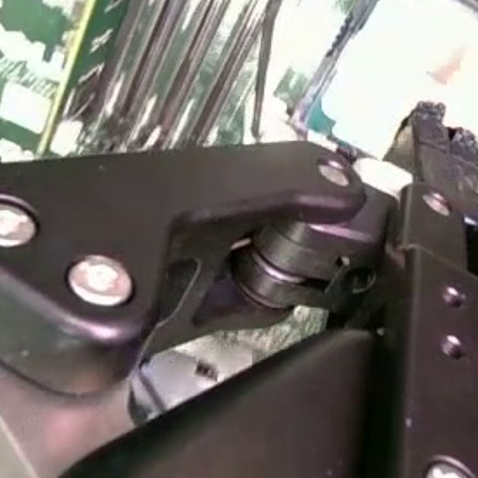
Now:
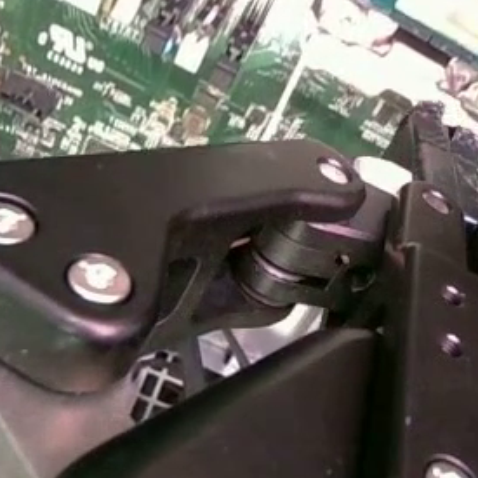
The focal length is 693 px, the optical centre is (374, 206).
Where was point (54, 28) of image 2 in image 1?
[2, 143]
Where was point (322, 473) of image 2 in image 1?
on the gripper
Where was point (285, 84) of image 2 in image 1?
hidden
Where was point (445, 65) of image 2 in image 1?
hidden
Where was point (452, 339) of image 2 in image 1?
on the gripper
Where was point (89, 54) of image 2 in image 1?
hidden
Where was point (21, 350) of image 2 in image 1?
on the gripper
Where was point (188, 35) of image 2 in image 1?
hidden
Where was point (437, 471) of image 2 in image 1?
on the gripper
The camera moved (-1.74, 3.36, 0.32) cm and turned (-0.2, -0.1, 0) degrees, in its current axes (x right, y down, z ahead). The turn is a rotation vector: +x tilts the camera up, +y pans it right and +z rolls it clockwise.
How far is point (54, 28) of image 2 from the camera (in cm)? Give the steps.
Same point in image 1: (2, 143)
Lens distortion: small
With the camera's turn undone = (2, 143) rotated by (0.2, 0.1, 0) degrees = (3, 141)
Disparity in y = 141 - 28 = 113 px
Pixels from centre = 141 - 206 = -65 px
Depth = (focal length × move down - pixels from centre × move ahead) / disparity = (693 × 3.36 - (-65) × 0.32) / 113 = (2328.48 - (-20.8)) / 113 = 2349.28 / 113 = 20.8 cm
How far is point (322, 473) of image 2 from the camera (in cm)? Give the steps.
Same point in image 1: it moves with the camera, so can't triangulate
Depth by eye ≈ 6.7 cm
